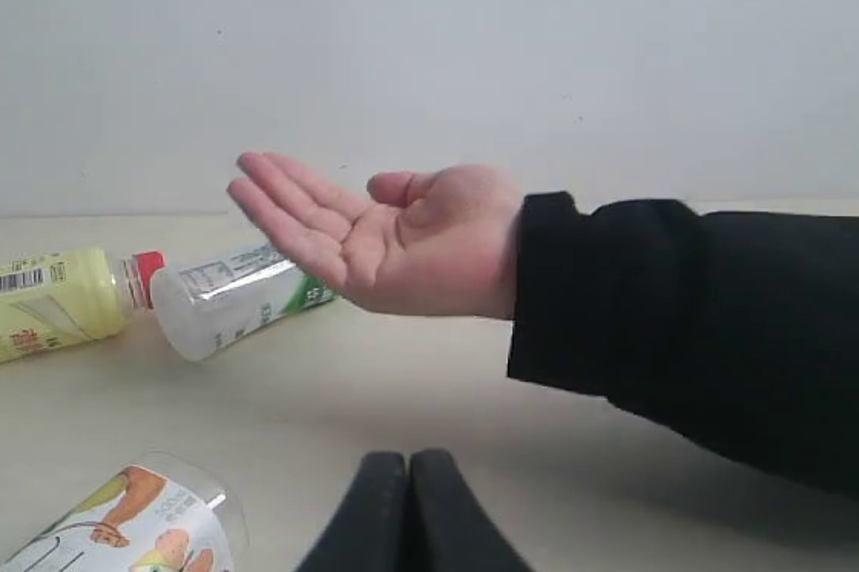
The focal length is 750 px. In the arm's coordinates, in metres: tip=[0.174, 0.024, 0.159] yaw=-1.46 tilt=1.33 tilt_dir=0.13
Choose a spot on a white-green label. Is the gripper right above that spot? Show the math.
White-green label: pixel (233, 299)
Going straight down, the gripper lands: below the image
Error right in the image ~ -0.114 m
Error up in the image ~ 0.322 m
Image right, in the arm's axes = (cos(yaw), sin(yaw)) = (cos(-1.46), sin(-1.46)) = (0.111, -0.994)
Image up, in the arm's axes = (-sin(yaw), cos(yaw)) = (0.994, 0.111)
Move = error right * image right + error up * image up = -0.114 * (0.111, -0.994) + 0.322 * (0.994, 0.111) = (0.307, 0.149) m
Target = tip + move = (0.174, 0.024) + (0.307, 0.149) = (0.481, 0.173) m
Distance to move = sqrt(0.307**2 + 0.149**2) = 0.341 m
Lined up (within 0.02 m)? 0.341 >= 0.02, so no
